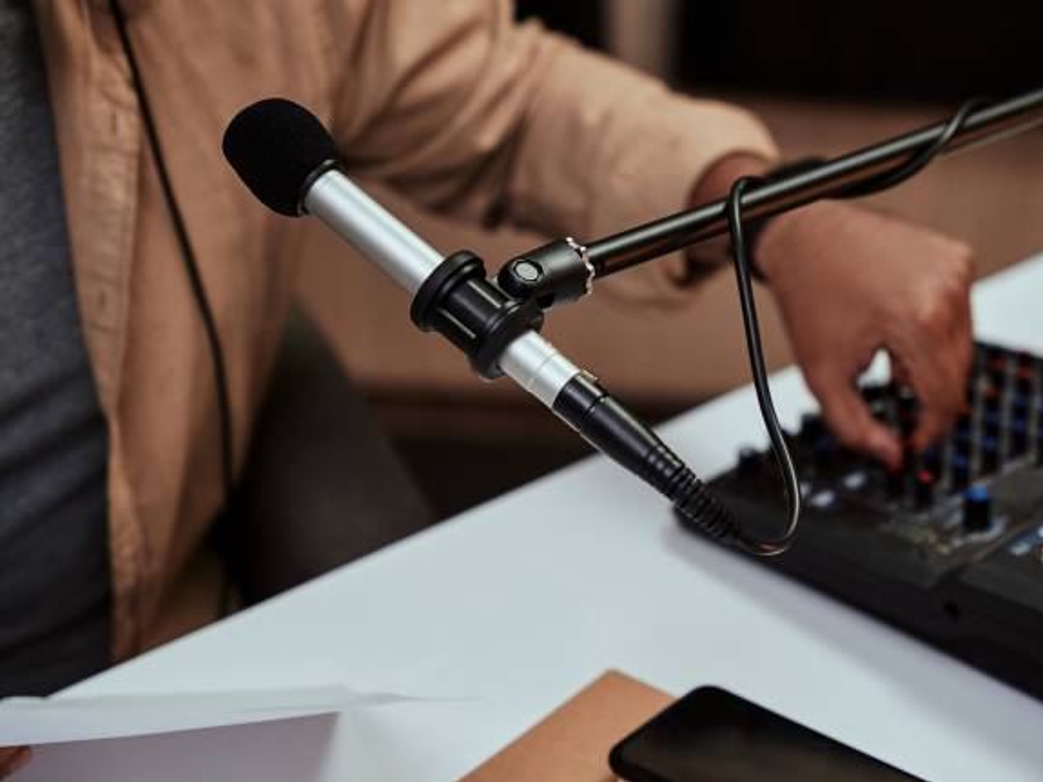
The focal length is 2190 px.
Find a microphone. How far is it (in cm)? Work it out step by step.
Pixel: (454, 298)
Edge pixels: (236, 117), (737, 534)
Span in the image = √((737 - 236)² + (534 - 117)²) = 652 px
Real span ≈ 24.8 cm
Distance from the camera = focal length × real span / span in the image = 2190 × 24.8 / 652 = 83.3 cm
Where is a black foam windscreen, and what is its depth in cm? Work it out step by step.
Pixel: (278, 151)
Edge pixels: (253, 104), (298, 215)
Span in the image = √((298 - 253)² + (215 - 104)²) = 120 px
Real span ≈ 4.7 cm
Distance from the camera = focal length × real span / span in the image = 2190 × 4.7 / 120 = 85.8 cm
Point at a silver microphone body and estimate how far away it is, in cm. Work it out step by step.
Pixel: (416, 267)
Edge pixels: (314, 180), (561, 387)
Span in the image = √((561 - 314)² + (387 - 180)²) = 322 px
Real span ≈ 12.3 cm
Distance from the camera = focal length × real span / span in the image = 2190 × 12.3 / 322 = 83.7 cm
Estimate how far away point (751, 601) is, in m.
1.118
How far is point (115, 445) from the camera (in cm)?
124.5
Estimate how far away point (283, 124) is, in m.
0.861
